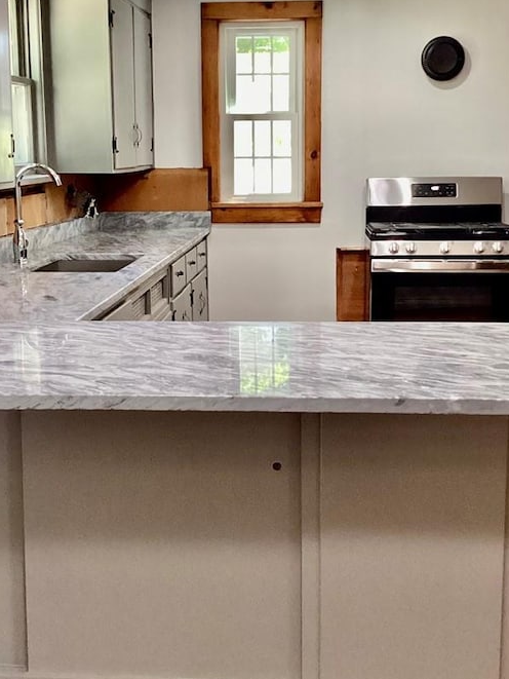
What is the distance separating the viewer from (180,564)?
6.50ft

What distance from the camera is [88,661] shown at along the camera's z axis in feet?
6.72

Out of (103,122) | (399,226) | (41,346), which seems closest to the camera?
(41,346)

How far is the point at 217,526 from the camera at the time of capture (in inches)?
77.0

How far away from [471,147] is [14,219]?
2.91 m

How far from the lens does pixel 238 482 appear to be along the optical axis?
6.35ft

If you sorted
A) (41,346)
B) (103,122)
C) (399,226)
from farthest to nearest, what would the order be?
(399,226)
(103,122)
(41,346)

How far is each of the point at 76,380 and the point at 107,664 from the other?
72 cm

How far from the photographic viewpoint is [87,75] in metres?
4.17

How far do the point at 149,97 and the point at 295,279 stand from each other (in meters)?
1.46

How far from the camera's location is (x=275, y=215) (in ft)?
17.7

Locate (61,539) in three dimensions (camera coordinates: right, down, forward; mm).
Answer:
(-443, 458, 1990)

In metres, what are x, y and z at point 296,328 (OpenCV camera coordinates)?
(0.11, -0.03, 2.35)

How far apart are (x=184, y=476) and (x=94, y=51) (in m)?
2.85

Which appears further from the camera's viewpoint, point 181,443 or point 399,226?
point 399,226

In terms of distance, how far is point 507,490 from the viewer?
1.87 metres

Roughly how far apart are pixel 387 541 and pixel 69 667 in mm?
810

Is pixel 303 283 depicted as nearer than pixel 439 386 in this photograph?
No

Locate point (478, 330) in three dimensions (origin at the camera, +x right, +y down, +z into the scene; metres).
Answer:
(0.60, -0.02, 2.29)

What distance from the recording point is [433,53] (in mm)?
5136

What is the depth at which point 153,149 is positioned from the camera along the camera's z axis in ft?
17.7

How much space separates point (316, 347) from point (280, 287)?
3440 mm

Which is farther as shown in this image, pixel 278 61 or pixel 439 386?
pixel 278 61
